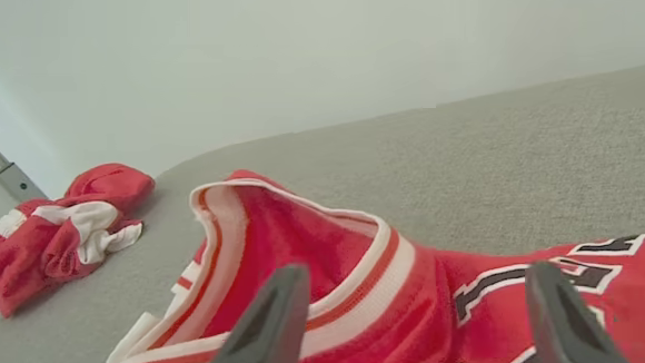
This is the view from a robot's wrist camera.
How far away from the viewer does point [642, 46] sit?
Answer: About 47.3 centimetres.
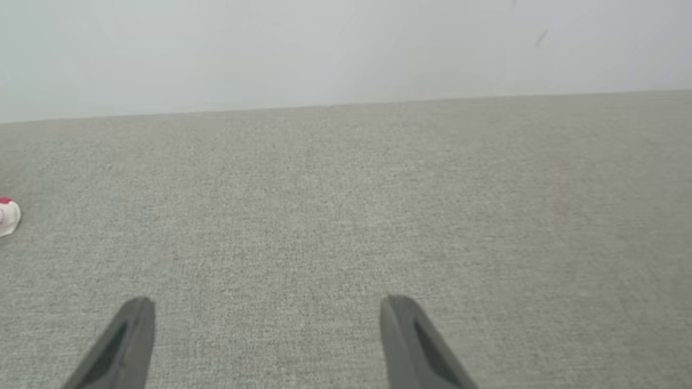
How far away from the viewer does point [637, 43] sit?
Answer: About 60.3 centimetres.
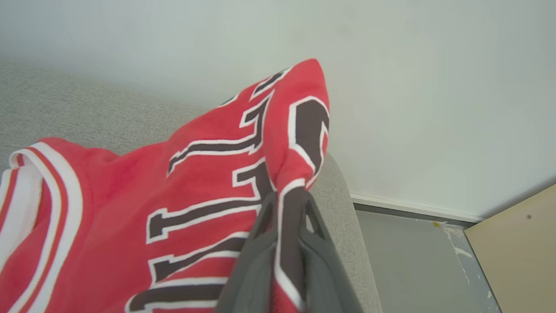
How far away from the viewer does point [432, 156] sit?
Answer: About 55.5 centimetres.
